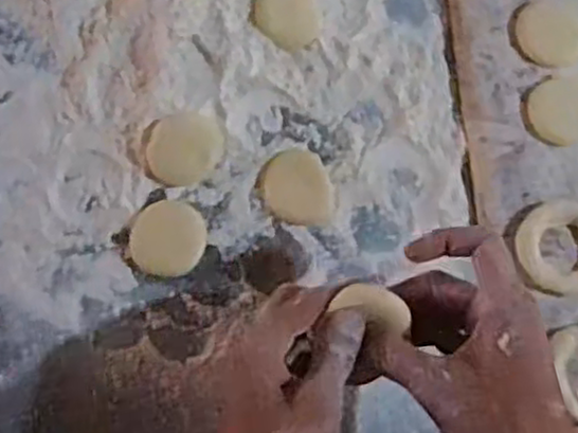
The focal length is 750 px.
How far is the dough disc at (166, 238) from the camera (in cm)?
49.6
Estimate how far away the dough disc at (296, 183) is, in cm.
51.2
